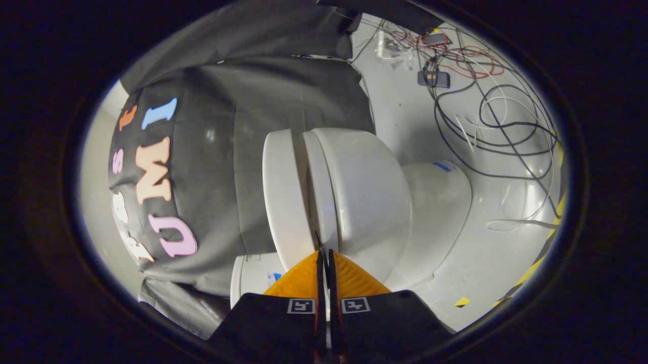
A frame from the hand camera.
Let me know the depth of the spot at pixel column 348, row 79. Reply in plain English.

The range from the camera to the spot at pixel column 348, row 79 is 696mm.

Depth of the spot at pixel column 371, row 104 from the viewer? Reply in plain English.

The z-distance from the camera to the spot at pixel column 371, row 104 is 709mm.

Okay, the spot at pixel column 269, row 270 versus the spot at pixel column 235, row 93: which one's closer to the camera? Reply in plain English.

Out of the spot at pixel column 269, row 270 and the spot at pixel column 235, row 93, closest to the camera is the spot at pixel column 269, row 270.

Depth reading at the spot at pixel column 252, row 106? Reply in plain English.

The distance between the lens and the spot at pixel column 252, row 106 is 635mm.

